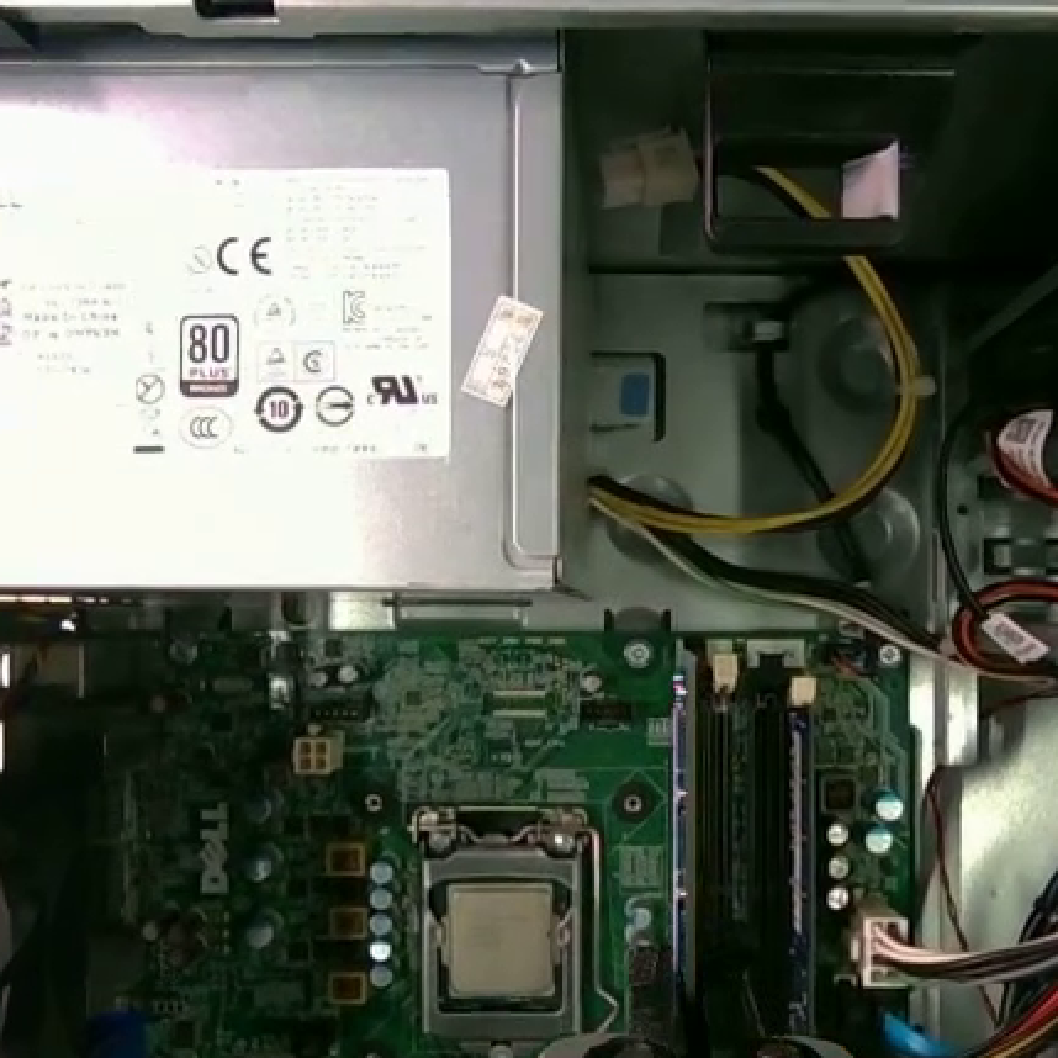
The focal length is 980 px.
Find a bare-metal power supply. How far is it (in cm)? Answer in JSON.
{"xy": [188, 324], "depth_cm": 14.2}
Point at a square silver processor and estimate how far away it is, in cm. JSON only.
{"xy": [501, 938], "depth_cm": 27.6}
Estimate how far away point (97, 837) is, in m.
0.282
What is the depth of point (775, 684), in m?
0.274
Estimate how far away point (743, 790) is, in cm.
27.6
